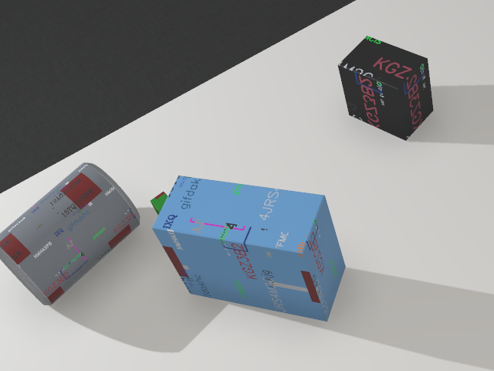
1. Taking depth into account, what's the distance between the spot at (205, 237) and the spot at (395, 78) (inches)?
8.7in
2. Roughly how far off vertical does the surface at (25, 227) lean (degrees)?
90 degrees
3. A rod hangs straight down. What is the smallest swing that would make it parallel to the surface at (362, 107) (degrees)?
0 degrees
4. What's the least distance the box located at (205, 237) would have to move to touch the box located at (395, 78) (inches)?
5.5in
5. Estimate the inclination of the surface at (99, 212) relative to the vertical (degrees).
38 degrees
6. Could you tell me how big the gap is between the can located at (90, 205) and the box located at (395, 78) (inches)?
8.4in
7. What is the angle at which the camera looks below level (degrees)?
48 degrees
